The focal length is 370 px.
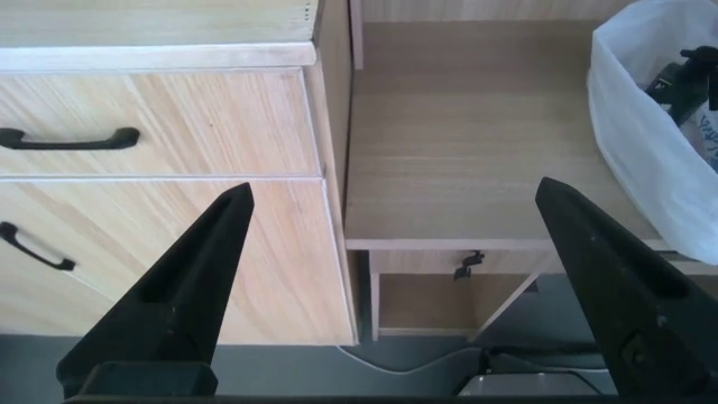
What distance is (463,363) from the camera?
1.006 meters

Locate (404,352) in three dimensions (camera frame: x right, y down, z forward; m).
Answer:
(0.138, 0.395, 1.025)

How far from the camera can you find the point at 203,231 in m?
0.102

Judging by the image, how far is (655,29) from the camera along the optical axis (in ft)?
1.650

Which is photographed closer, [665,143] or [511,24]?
[665,143]

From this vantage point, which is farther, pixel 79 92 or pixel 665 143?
pixel 665 143

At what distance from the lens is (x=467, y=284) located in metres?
0.995

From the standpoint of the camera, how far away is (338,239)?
1.541 feet

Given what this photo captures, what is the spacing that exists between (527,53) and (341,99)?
0.391 meters

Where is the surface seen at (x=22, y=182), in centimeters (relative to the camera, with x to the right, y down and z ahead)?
(-34.2, -2.9, 38.3)

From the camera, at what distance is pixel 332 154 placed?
0.357 m

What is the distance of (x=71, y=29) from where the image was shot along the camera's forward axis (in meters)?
0.260

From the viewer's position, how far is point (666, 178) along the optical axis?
1.287 feet

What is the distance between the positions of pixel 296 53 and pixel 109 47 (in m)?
0.127

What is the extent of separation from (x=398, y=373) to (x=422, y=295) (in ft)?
0.733

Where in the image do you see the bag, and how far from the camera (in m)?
[651, 146], 0.404 m

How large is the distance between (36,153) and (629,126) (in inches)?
24.54

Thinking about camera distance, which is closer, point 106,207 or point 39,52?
point 39,52
